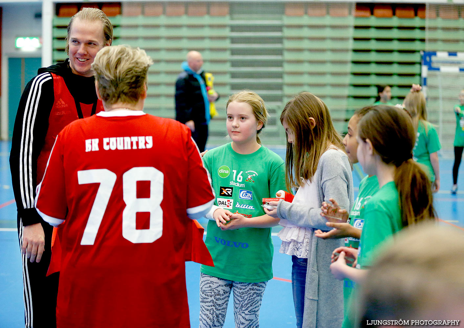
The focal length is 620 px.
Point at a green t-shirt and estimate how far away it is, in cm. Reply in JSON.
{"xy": [246, 200], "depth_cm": 289.7}
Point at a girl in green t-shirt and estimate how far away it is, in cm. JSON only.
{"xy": [393, 185], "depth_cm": 234.9}
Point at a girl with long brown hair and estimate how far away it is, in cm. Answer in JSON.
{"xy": [424, 135], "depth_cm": 485.2}
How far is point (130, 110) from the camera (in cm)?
232.4
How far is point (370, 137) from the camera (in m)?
2.399
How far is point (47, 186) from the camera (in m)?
2.302
